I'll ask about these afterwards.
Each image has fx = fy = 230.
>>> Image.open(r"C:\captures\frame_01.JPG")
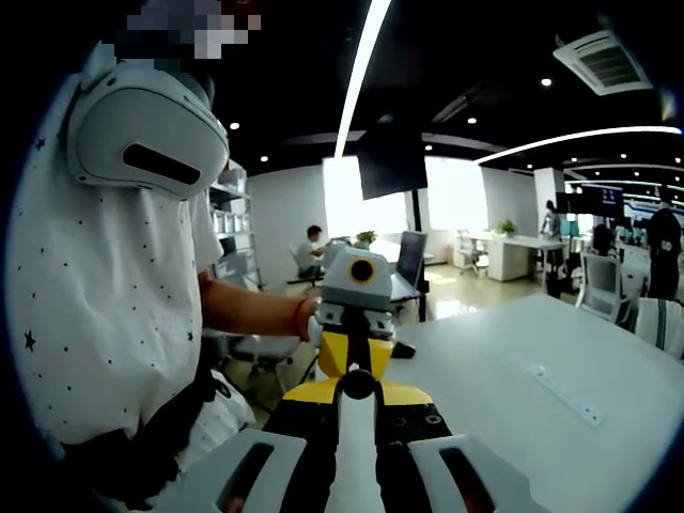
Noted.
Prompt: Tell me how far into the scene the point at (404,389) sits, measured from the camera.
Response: 91 mm

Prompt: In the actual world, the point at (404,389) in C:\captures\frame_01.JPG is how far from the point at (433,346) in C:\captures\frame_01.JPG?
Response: 667 mm

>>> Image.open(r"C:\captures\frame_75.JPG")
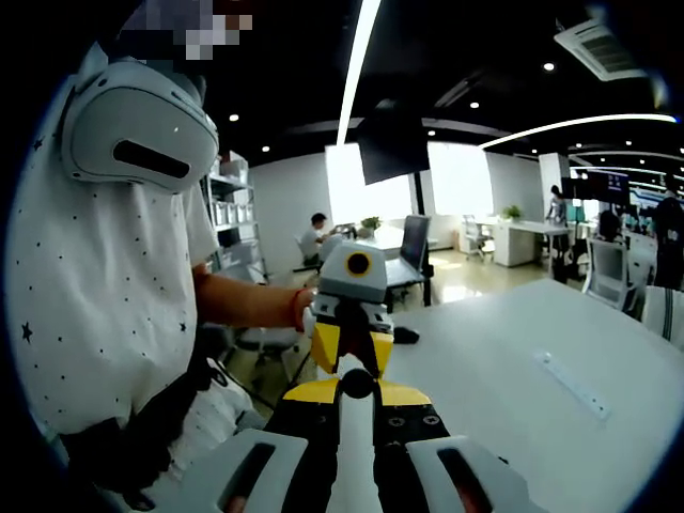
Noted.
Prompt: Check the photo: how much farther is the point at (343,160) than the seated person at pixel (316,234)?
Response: 812 mm

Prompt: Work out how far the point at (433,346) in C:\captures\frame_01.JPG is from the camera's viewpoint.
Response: 683 mm

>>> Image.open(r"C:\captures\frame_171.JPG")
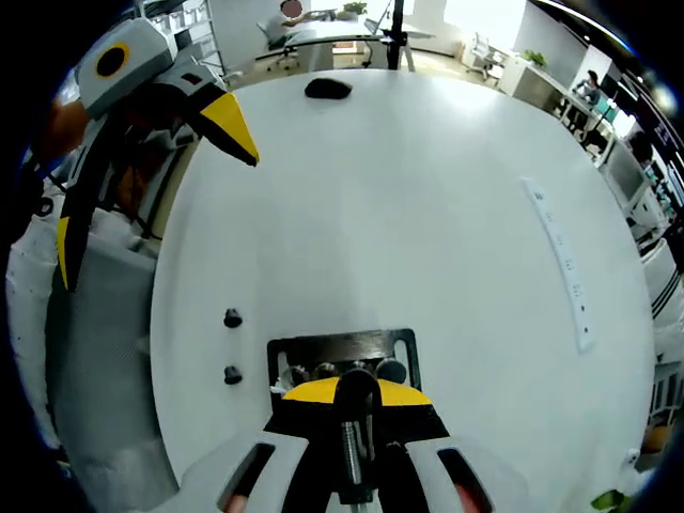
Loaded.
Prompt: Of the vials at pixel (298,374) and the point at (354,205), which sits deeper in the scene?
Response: The point at (354,205)

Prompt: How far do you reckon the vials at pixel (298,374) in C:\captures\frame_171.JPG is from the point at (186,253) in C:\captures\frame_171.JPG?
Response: 218 mm

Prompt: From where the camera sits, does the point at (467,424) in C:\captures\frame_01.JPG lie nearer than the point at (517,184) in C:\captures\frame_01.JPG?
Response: Yes

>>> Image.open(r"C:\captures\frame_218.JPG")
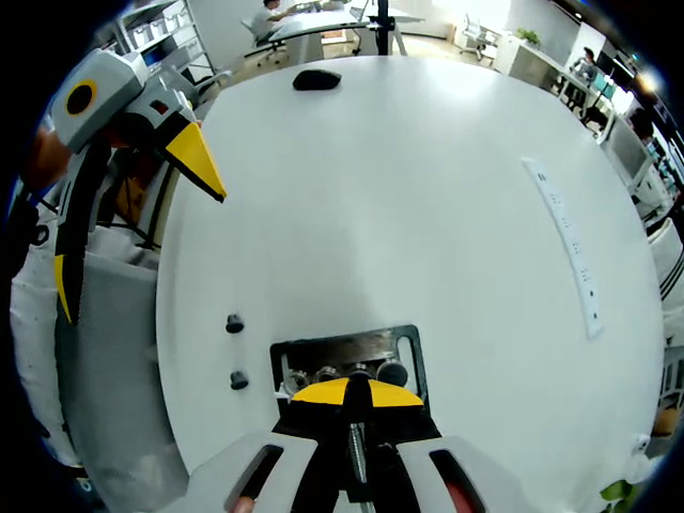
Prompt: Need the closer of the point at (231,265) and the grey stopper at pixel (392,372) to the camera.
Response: The grey stopper at pixel (392,372)

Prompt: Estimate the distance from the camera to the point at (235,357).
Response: 195 mm

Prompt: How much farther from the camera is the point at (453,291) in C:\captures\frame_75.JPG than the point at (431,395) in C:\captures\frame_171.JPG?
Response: 2564 mm

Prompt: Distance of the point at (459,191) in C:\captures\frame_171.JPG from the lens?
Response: 265 mm

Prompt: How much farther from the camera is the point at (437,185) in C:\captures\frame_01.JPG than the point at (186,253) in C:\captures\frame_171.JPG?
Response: 4319 mm

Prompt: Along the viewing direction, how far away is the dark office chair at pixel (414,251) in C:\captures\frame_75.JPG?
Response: 963 mm

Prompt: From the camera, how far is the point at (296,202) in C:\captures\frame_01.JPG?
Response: 4244 mm

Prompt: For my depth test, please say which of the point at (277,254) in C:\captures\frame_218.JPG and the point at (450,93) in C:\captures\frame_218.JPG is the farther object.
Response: The point at (450,93) in C:\captures\frame_218.JPG

